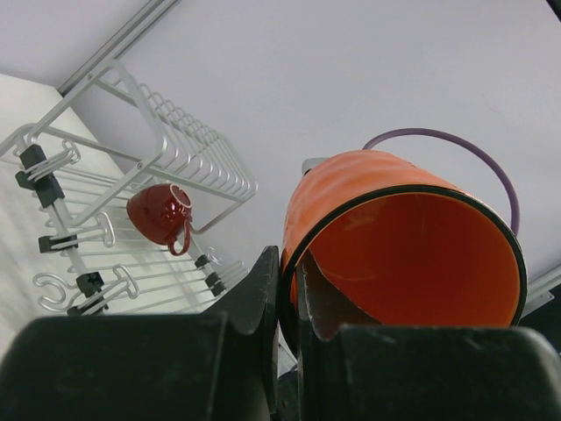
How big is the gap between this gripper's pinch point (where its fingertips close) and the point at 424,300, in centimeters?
6.8

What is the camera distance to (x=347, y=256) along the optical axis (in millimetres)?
180

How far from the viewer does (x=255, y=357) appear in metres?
0.048

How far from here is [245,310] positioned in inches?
3.12

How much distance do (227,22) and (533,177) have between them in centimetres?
74.9

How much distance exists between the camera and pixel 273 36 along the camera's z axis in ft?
2.430

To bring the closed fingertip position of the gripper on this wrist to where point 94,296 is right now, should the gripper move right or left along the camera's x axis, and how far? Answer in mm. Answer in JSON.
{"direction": "left", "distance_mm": 216}

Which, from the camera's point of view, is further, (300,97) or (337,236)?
(300,97)

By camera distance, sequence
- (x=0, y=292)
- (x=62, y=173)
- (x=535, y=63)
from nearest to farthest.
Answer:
(x=0, y=292)
(x=62, y=173)
(x=535, y=63)

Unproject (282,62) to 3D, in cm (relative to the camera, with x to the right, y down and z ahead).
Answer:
(-0.5, -32.5, 74.8)

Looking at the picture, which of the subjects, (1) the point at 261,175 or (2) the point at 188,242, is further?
(1) the point at 261,175

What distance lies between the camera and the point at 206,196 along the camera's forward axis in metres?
0.812

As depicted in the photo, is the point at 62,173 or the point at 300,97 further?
the point at 300,97

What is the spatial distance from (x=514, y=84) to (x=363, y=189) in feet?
2.614

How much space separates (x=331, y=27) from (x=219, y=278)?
575 mm

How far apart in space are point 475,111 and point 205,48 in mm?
604

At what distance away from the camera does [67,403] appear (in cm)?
3.0

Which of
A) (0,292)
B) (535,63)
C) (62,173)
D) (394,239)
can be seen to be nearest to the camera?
(394,239)

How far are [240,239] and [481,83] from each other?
63.0cm

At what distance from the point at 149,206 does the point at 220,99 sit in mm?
314

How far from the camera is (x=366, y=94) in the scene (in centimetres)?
74.2

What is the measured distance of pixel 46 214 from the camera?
1.652 ft

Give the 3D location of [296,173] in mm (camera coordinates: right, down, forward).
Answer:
(27, -86, 784)

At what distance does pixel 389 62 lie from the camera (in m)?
0.727

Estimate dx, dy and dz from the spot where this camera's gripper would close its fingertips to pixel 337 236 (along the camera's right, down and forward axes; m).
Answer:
(0.026, -0.006, 0.030)

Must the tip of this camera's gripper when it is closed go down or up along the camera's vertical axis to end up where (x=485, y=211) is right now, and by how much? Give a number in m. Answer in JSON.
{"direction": "up", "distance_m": 0.019}

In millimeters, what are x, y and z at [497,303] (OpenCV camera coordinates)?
(82, 35, 130)
